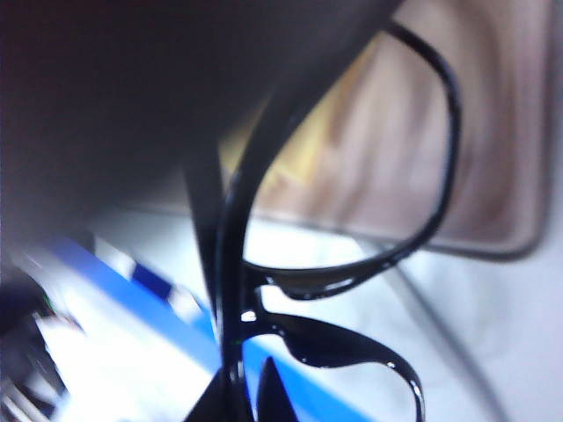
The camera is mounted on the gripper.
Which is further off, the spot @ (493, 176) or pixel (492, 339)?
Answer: pixel (492, 339)
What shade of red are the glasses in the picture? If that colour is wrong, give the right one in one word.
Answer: Black
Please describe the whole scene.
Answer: A pair of black-framed glasses is seen close up, held on end in front of the camera. Behind it, out of focus, are a brownish tray-like object with something yellowish in it, a pale surface and a bright blue strip. A large dark shape fills the upper left.
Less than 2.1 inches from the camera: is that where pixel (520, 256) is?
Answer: no
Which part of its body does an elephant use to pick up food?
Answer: An elephant picks up food with its trunk.
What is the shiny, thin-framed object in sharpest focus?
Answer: A pair of glasses
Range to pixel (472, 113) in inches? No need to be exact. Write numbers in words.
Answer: three inches
